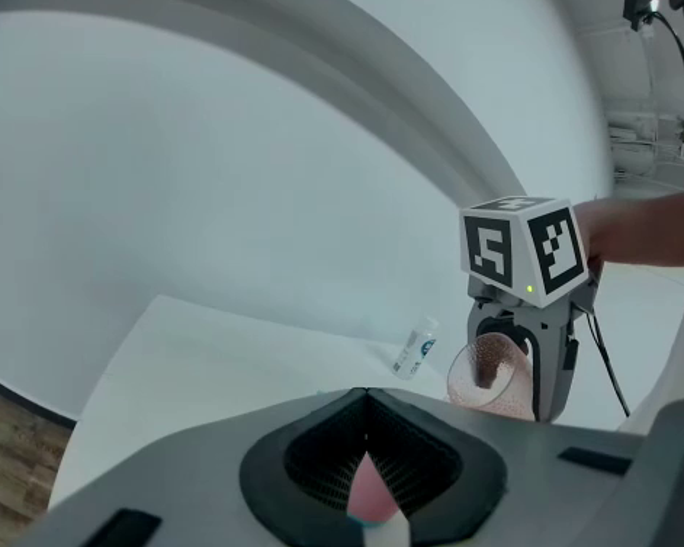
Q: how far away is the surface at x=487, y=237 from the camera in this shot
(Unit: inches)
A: Approx. 5.7 in
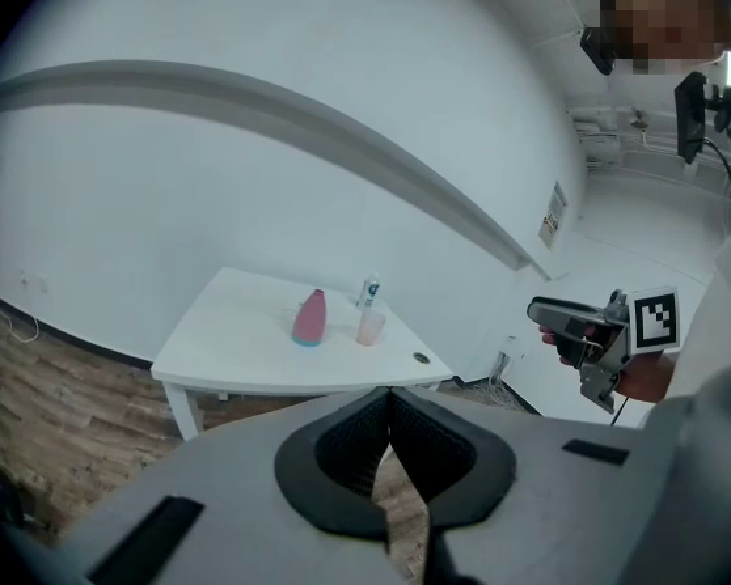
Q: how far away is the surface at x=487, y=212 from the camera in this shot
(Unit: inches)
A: Approx. 39.4 in
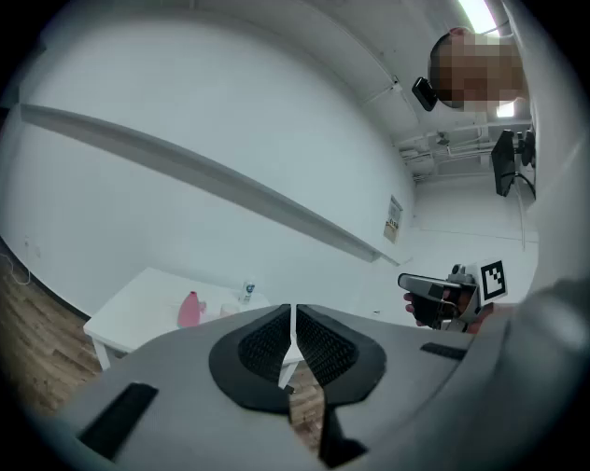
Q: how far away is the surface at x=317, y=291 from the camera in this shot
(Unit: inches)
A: Approx. 51.6 in
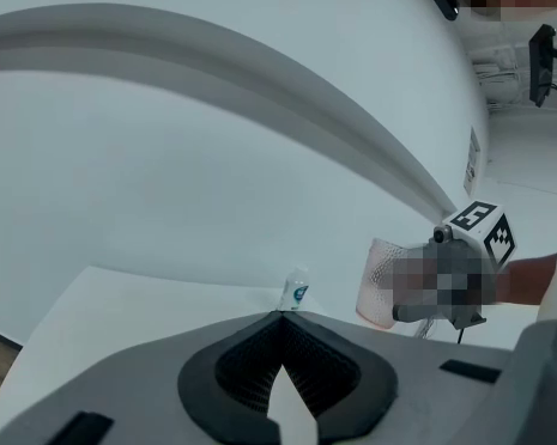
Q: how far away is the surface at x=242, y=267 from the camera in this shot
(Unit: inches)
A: Approx. 25.5 in
